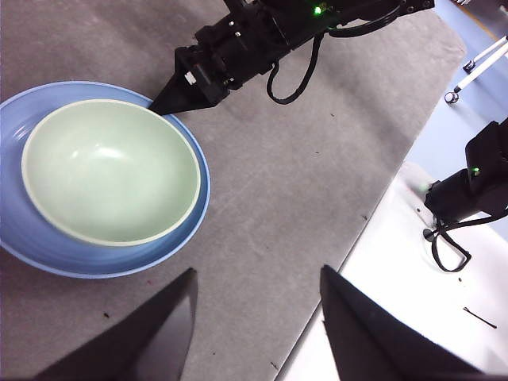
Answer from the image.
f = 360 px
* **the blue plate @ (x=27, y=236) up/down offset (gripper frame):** down by 6 cm
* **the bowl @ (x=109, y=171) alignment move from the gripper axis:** left by 14 cm and down by 3 cm
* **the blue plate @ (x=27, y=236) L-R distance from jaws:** left by 18 cm
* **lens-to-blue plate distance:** 27 cm
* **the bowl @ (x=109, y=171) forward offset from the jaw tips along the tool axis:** 22 cm
